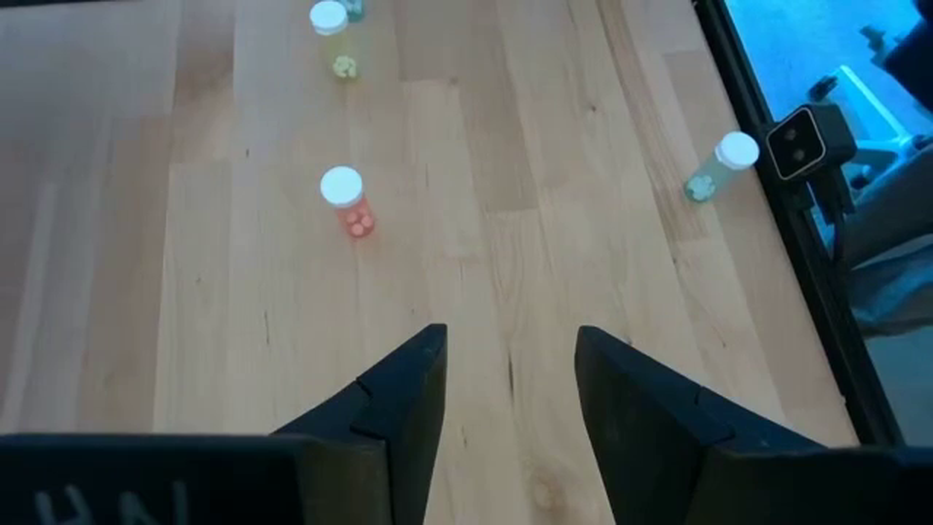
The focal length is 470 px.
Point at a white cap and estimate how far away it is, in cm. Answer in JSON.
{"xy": [736, 150], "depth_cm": 32.5}
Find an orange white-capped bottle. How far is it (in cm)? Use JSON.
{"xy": [341, 181], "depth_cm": 30.4}
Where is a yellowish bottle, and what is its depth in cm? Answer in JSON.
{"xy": [322, 21], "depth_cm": 34.5}
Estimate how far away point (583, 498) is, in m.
0.30
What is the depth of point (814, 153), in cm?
34.5
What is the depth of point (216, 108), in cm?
38.9
